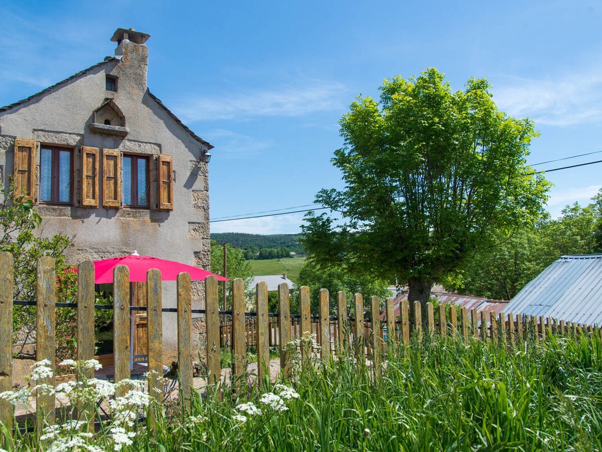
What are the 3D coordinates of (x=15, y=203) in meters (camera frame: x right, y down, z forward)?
(-3.16, -0.24, 5.13)

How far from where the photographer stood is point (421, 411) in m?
2.44

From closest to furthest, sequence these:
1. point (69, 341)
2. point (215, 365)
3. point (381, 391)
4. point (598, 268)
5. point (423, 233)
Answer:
point (381, 391) → point (215, 365) → point (69, 341) → point (598, 268) → point (423, 233)

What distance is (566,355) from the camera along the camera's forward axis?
3775mm

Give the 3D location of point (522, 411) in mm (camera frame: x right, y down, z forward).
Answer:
(1079, 899, 2256)

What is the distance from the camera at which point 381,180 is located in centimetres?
1680

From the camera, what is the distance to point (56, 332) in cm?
509

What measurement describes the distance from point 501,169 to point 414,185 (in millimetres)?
3067

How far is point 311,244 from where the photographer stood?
18.8 meters

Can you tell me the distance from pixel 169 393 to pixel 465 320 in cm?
387

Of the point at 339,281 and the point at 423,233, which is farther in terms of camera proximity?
the point at 339,281

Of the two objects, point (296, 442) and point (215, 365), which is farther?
point (215, 365)

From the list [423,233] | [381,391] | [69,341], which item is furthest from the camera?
[423,233]

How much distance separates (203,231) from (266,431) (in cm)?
892

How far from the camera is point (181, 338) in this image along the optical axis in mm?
3334

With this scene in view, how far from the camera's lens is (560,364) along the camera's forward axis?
3607mm

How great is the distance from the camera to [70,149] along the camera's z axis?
31.4 feet

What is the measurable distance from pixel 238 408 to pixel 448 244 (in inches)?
552

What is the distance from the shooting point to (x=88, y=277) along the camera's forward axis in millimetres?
3113

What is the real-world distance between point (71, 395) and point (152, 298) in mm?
1143

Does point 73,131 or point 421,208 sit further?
point 421,208

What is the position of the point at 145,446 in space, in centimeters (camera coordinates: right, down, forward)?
(-78, 110, 232)

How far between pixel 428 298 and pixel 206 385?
16.5m
